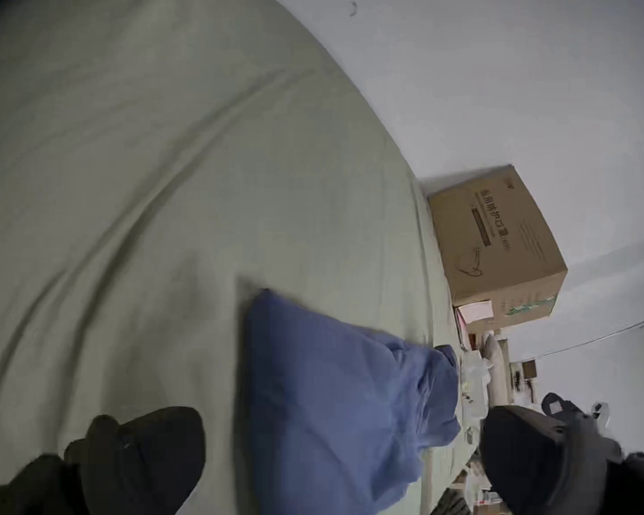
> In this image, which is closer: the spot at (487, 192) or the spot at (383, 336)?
the spot at (383, 336)
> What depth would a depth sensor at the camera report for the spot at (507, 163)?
97.4 cm
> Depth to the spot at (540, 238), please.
75.2 cm
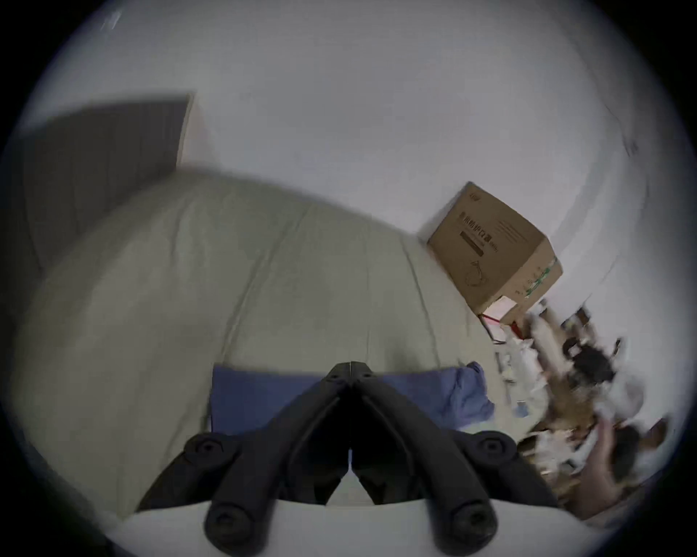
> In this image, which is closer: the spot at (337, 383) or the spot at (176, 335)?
the spot at (337, 383)
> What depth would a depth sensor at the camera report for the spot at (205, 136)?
65.5 cm
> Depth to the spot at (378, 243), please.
82.6 cm
